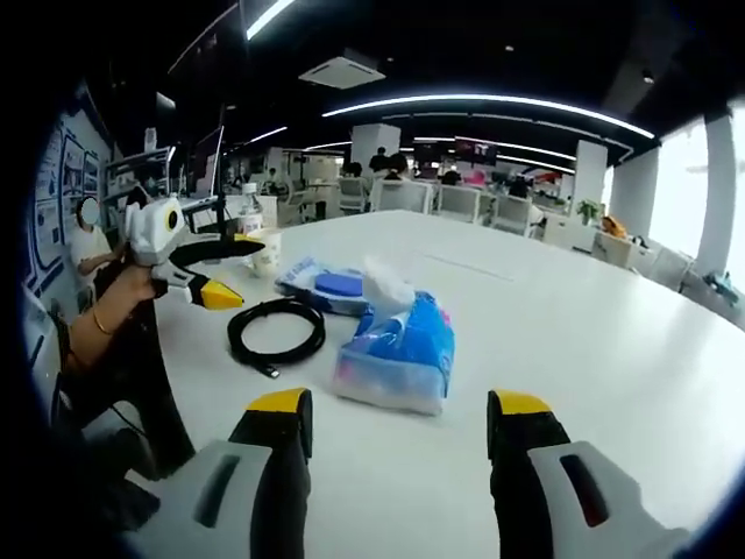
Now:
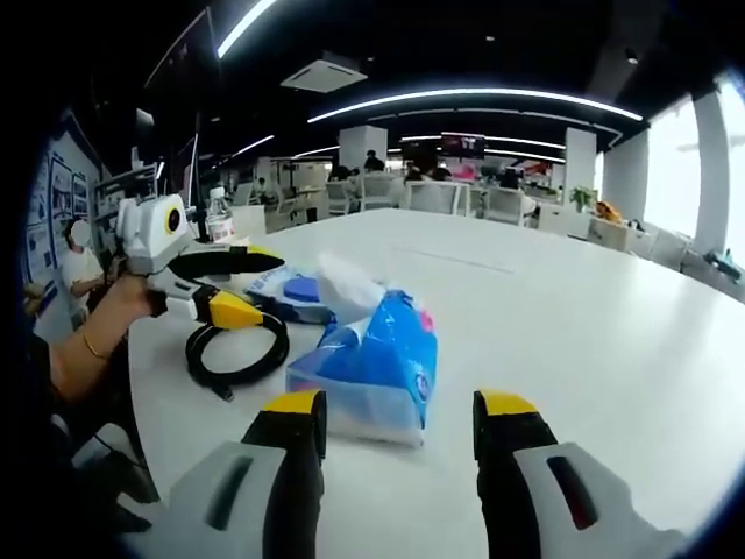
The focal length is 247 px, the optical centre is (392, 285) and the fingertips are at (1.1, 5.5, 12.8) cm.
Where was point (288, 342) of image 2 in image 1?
[324, 330]
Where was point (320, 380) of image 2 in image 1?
[369, 359]
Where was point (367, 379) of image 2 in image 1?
[408, 358]
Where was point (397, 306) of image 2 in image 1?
[425, 304]
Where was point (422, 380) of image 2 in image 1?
[447, 361]
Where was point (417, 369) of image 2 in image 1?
[443, 353]
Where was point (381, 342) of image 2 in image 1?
[418, 331]
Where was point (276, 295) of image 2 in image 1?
[309, 287]
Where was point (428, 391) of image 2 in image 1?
[451, 370]
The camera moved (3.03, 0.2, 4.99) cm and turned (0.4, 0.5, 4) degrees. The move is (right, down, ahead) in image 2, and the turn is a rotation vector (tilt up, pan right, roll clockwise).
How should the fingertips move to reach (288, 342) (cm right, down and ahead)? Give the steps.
Same point in image 1: (324, 330)
Lens distortion: too large to triangulate
Depth by eye ≈ 24.2 cm
Right of the camera ≈ -11.2 cm
Down from the camera ≈ 6.1 cm
From the fingertips = (right, down, depth) − fingertips = (-11.2, 6.1, 24.2) − (1.1, 5.5, 12.8) = (-12.3, 0.6, 11.4) cm
Between the fingers? no
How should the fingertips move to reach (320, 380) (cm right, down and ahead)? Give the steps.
Same point in image 1: (369, 359)
Lens distortion: too large to triangulate
Depth by eye ≈ 14.9 cm
Right of the camera ≈ -4.7 cm
Down from the camera ≈ 6.2 cm
From the fingertips = (right, down, depth) − fingertips = (-4.7, 6.2, 14.9) − (1.1, 5.5, 12.8) = (-5.8, 0.7, 2.1) cm
Between the fingers? no
